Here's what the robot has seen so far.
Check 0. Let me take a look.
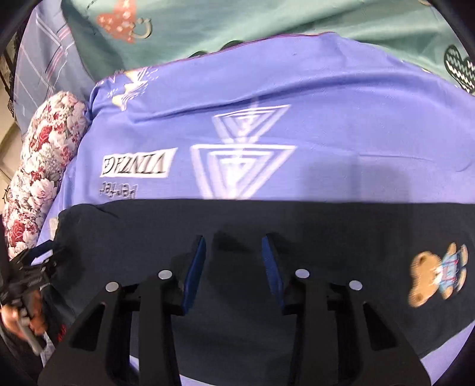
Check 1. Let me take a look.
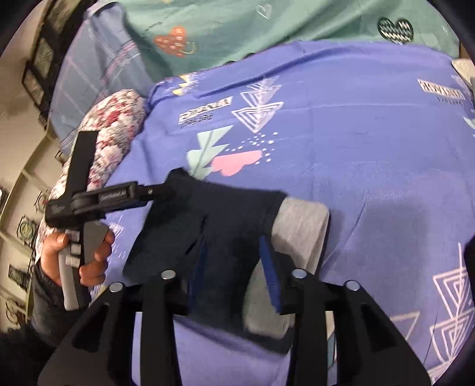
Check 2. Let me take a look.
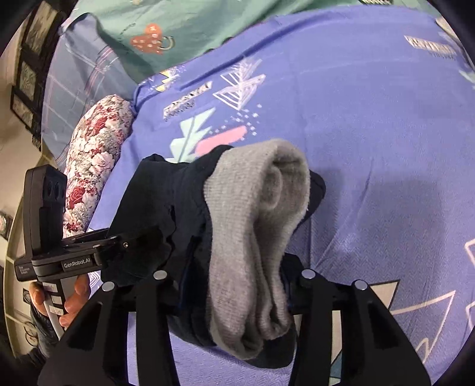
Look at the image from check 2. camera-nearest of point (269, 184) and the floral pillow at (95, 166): point (269, 184)
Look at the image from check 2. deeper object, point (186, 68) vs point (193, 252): point (186, 68)
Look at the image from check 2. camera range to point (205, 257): 10 cm
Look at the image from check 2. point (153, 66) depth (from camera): 56 cm
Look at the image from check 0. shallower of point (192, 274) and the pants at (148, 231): point (192, 274)
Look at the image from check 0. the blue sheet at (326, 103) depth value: 15 cm
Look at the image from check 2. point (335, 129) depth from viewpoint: 17 cm
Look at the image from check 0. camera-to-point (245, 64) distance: 21 cm
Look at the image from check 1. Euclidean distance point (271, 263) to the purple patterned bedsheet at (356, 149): 21 cm
